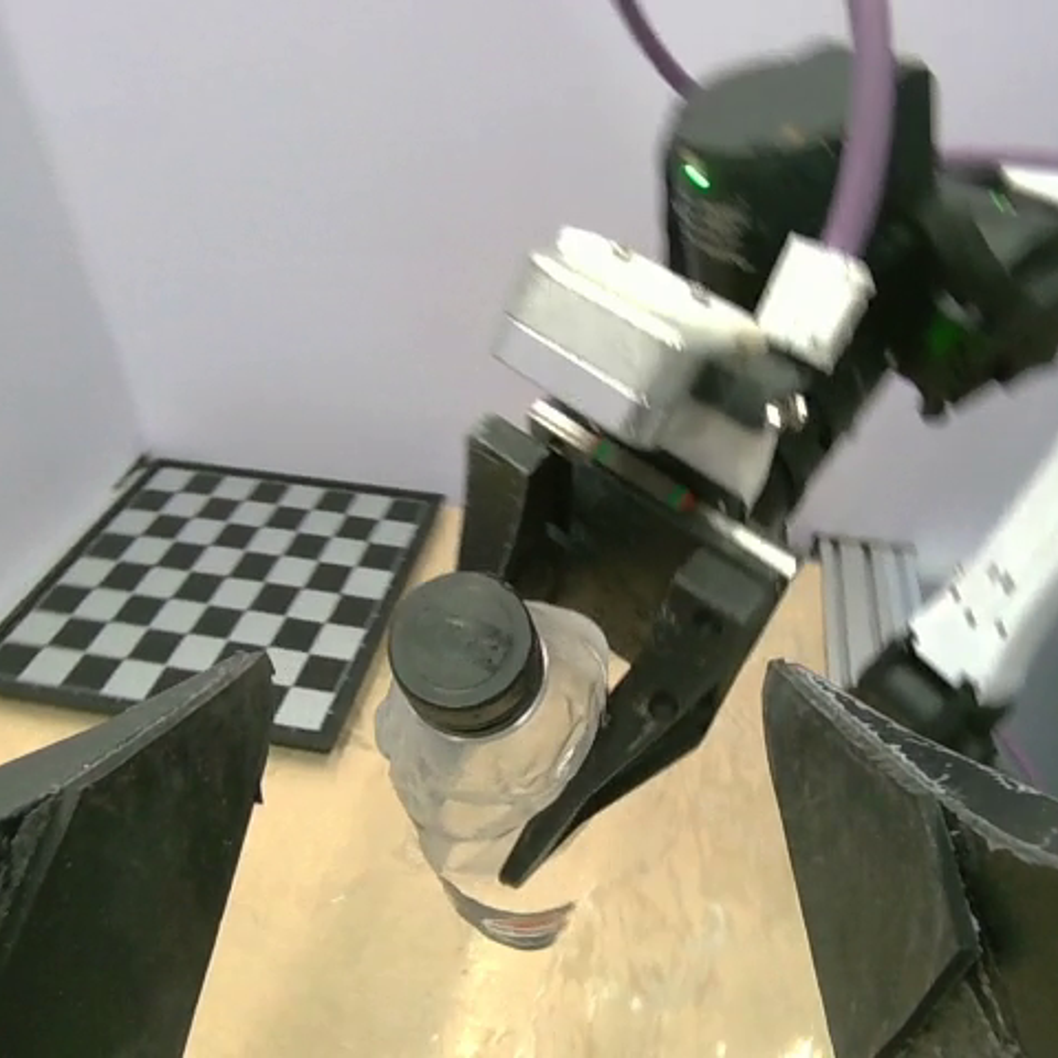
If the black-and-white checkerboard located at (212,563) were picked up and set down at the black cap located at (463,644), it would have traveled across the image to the right.
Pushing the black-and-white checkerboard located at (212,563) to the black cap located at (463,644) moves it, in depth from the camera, closer
